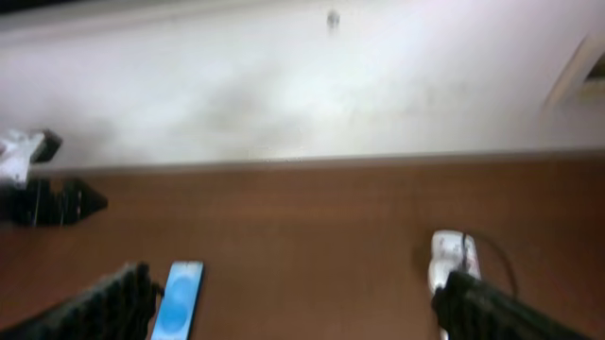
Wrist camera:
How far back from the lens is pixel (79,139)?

I'd estimate 74.8 cm.

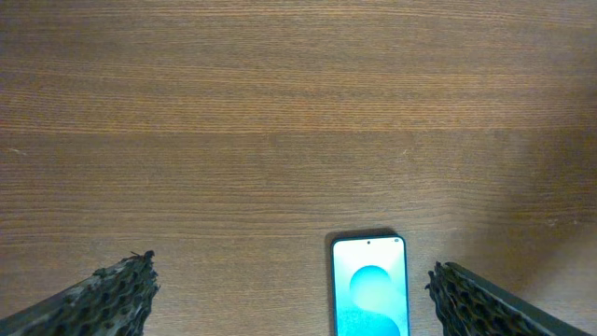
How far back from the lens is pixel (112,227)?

I'd estimate 29.0 cm.

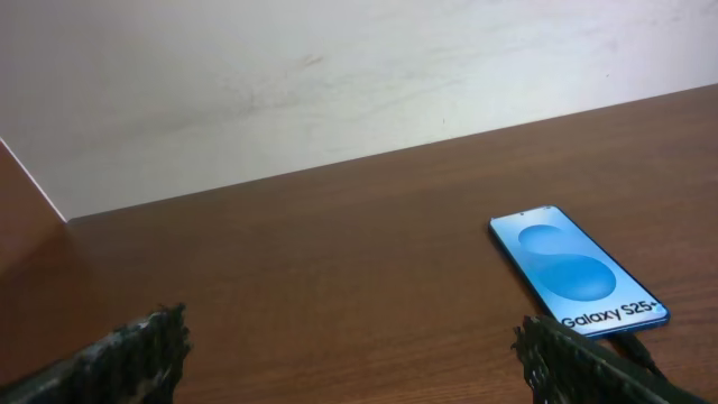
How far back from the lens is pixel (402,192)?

I'd estimate 49.5 cm.

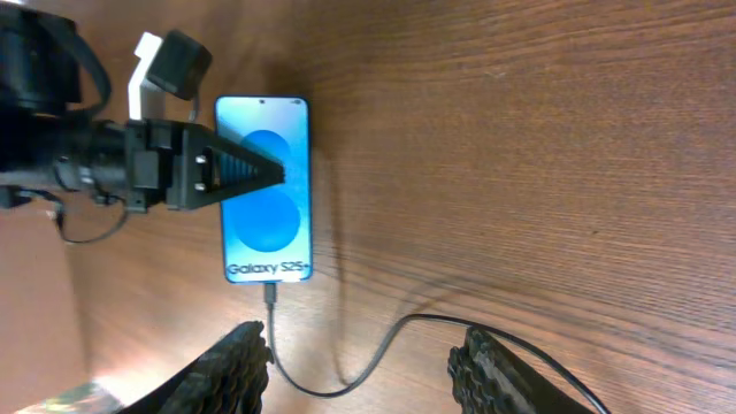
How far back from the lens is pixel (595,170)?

I'd estimate 21.2 cm.

